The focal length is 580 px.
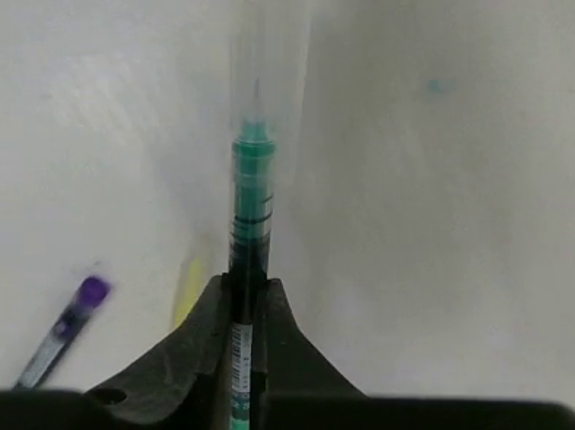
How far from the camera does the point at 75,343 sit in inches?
8.40

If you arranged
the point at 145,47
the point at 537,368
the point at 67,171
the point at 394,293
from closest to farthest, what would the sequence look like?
1. the point at 145,47
2. the point at 67,171
3. the point at 394,293
4. the point at 537,368

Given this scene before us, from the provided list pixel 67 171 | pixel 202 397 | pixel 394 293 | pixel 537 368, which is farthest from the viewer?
pixel 537 368

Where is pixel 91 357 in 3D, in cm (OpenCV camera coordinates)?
(-7.6, 5.5, 21.9)

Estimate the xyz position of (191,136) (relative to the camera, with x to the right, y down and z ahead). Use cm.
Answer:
(-2.7, -2.2, 16.3)

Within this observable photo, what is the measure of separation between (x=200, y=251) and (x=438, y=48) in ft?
0.312

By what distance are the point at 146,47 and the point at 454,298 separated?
131mm

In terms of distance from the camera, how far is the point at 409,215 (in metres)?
0.180

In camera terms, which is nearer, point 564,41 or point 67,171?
point 564,41

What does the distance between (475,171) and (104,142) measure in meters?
0.109

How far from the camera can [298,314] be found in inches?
8.09

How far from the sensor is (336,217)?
0.592 ft

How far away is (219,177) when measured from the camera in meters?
0.171

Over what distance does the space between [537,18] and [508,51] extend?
0.010m

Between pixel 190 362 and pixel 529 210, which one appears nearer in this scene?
pixel 190 362

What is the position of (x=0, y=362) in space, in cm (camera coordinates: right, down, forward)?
(-11.3, 5.8, 22.0)

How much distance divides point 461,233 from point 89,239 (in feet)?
0.394

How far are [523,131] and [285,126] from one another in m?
0.067

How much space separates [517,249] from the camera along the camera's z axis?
7.45 inches

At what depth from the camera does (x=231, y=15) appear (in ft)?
0.468

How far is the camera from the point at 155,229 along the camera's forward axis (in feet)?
0.597

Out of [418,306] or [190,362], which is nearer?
[190,362]

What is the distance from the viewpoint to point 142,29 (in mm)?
144
